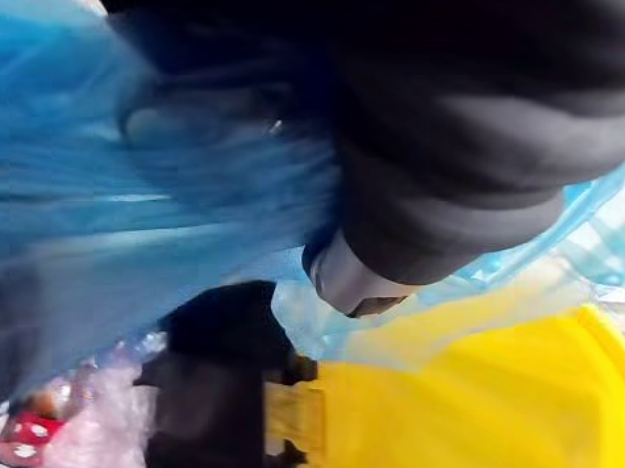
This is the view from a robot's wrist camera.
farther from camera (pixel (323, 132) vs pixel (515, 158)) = pixel (323, 132)
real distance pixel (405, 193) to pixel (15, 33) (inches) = 4.6
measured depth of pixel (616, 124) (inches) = 2.3
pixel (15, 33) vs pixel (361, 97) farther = pixel (15, 33)
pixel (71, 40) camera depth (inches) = 4.9
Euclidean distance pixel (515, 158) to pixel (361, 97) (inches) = 1.2
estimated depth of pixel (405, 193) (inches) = 2.9
